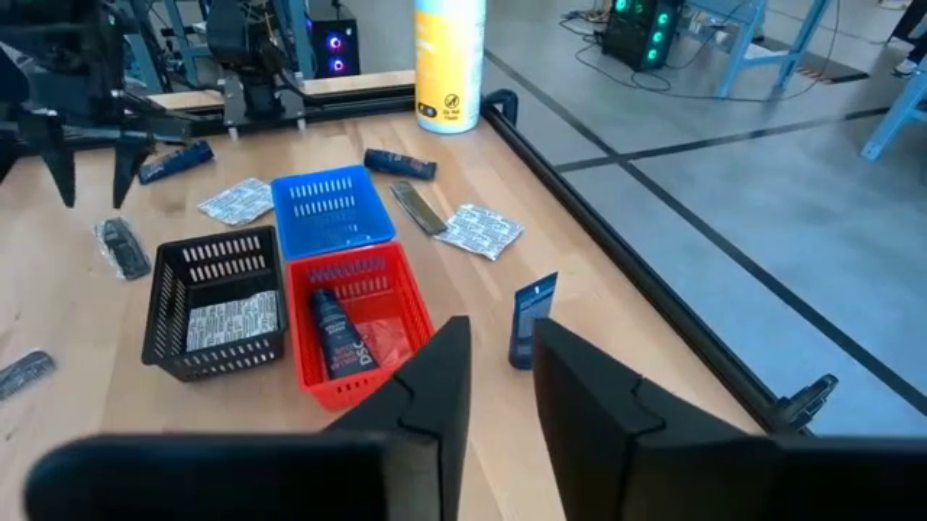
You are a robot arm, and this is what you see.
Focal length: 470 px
Would the gripper still be short of the small blue tube located at (536, 295) after advancing 20 centimeters in the direction it points? Answer yes or no.
Answer: yes
Do you need to move left to be aligned with the red basket located at (365, 272)? Answer yes or no.
Answer: yes
what's the side-to-side gap from the fingers to the small blue tube located at (536, 295)
Answer in centimeters. Roughly is fine.
Answer: right 5 centimeters
